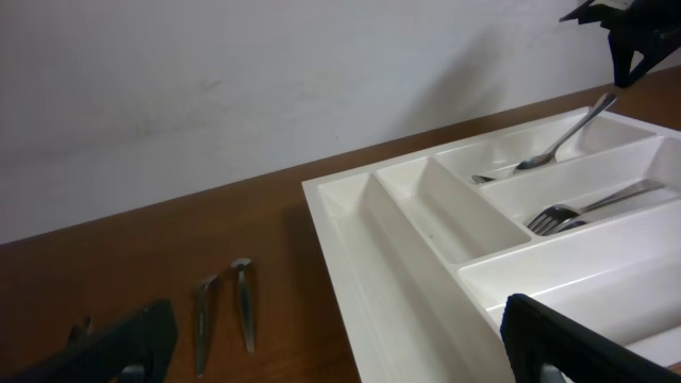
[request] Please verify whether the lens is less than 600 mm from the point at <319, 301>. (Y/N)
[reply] Y
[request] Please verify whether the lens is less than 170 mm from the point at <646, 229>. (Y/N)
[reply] N
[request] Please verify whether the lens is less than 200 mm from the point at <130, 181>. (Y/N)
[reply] N
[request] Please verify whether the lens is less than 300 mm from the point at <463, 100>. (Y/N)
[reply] N
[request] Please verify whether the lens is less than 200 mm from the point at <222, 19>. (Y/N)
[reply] N
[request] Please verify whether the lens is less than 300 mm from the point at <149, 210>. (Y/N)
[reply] N
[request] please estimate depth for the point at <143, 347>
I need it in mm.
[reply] Roughly 80 mm
